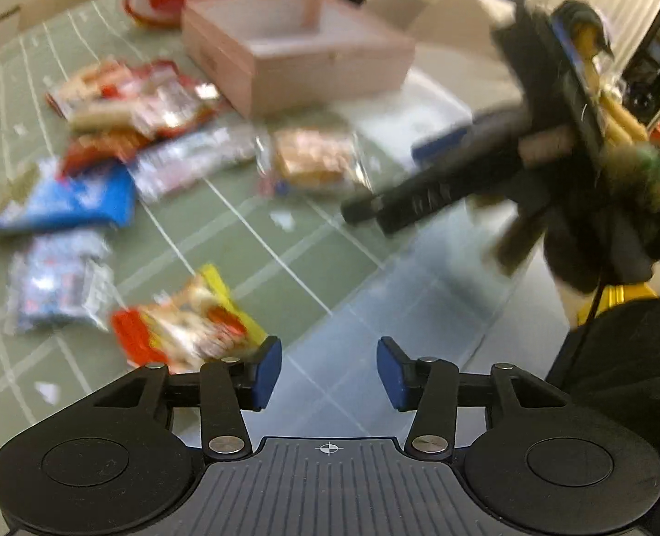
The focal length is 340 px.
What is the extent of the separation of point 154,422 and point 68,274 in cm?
16.9

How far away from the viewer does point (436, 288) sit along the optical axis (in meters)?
0.233

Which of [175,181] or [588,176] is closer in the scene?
[588,176]

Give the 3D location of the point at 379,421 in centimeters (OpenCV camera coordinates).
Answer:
(2.8, 8.8, 18.3)

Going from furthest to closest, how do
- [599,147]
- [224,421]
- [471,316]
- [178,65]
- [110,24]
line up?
[110,24] → [178,65] → [471,316] → [599,147] → [224,421]

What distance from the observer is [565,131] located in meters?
0.122

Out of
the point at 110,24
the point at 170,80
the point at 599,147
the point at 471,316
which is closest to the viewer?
the point at 599,147

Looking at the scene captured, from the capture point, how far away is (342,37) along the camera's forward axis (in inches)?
15.23

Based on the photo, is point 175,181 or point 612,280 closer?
point 612,280

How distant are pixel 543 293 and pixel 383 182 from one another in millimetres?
165

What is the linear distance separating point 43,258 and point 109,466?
0.200 meters

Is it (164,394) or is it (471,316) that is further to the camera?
(471,316)

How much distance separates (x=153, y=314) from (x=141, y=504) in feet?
0.473

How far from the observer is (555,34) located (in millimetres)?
100

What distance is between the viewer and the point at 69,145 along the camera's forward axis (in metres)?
0.241

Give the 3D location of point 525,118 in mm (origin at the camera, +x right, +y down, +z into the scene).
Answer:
(94, -71, 135)

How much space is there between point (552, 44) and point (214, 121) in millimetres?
270

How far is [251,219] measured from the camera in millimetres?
233

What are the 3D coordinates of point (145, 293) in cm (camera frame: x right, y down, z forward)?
(-11.4, 1.7, 19.3)

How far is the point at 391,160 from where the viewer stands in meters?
0.289

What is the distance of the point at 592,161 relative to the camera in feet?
0.406

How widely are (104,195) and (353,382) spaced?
0.206 metres

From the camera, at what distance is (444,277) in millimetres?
239
